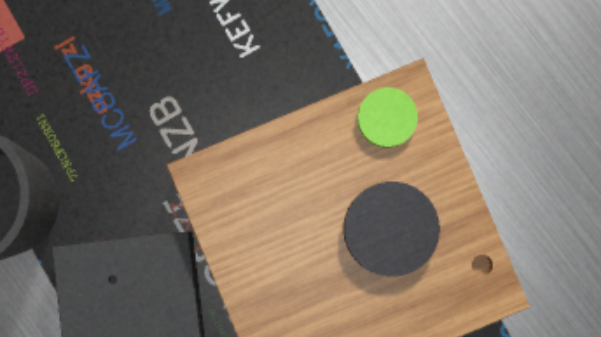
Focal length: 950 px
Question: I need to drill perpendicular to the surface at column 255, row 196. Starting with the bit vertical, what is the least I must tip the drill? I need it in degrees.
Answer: roughly 0°

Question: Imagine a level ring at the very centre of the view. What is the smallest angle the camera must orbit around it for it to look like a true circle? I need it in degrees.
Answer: roughly 4°

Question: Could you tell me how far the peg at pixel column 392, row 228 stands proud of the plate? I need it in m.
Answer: roughly 0.01 m

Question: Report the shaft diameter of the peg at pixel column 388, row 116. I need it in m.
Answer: roughly 0.03 m

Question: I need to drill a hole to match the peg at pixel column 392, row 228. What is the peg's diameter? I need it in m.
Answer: roughly 0.05 m

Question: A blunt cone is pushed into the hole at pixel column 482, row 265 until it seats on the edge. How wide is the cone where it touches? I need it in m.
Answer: roughly 0.01 m

